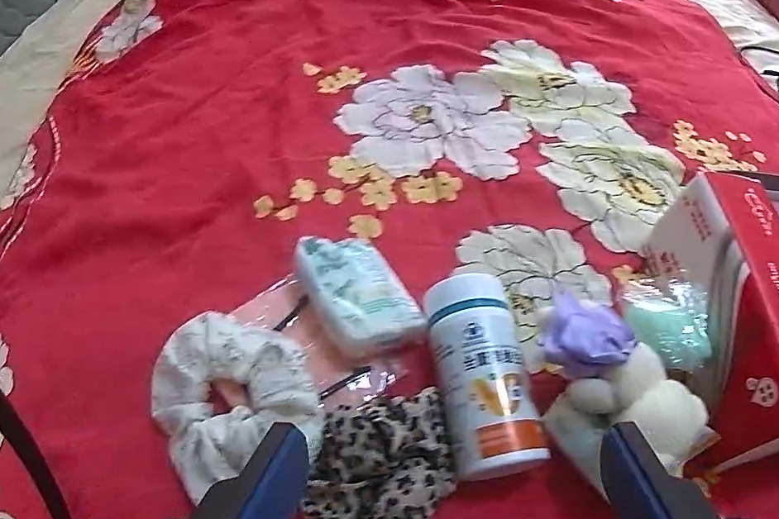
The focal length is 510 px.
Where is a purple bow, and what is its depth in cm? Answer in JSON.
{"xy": [585, 340], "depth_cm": 23.8}
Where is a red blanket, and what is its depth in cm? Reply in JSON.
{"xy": [511, 121], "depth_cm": 43.0}
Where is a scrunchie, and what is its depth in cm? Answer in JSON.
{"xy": [212, 445], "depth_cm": 22.0}
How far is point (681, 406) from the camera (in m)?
0.233
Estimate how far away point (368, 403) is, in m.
0.250
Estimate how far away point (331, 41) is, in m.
0.463
